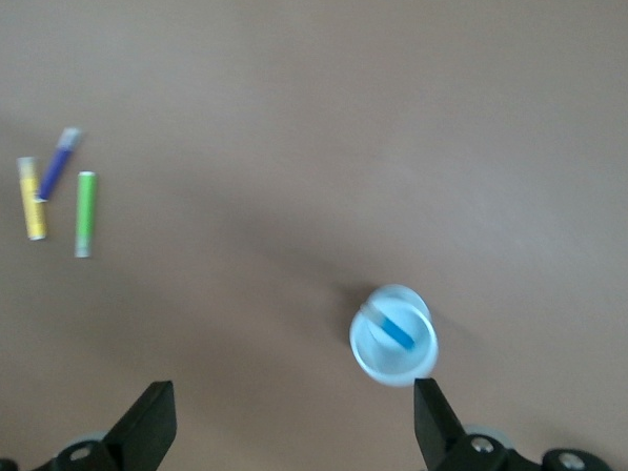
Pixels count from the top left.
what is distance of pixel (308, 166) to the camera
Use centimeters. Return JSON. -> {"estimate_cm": 54.5}
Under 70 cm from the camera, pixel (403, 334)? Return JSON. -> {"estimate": true}
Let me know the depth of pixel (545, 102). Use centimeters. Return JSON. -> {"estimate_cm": 47.1}
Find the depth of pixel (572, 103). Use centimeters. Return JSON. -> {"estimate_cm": 46.4}
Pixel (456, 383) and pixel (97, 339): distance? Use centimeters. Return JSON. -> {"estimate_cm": 53.5}
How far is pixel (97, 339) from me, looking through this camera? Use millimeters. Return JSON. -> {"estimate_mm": 637}
